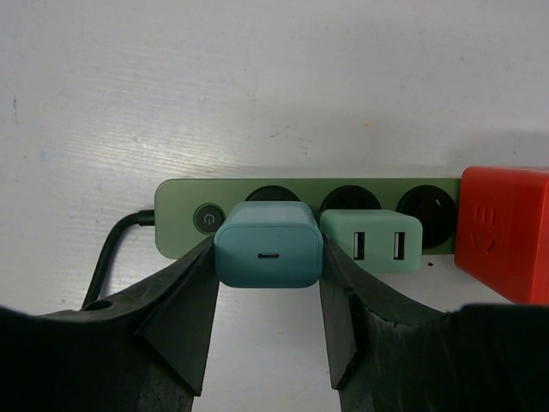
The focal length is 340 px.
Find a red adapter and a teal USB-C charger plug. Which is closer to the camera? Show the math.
Red adapter: at (502, 233), depth ≈ 15.8 cm
Teal USB-C charger plug: at (268, 245), depth ≈ 13.1 cm
Comparison: 13.1 < 15.8
Closer: teal USB-C charger plug
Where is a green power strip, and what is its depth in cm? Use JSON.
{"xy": [184, 200], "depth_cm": 18.6}
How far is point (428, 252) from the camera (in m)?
0.20
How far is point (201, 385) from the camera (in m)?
0.12
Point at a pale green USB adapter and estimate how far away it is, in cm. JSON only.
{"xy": [371, 241], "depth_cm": 14.8}
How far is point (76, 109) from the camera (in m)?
0.21
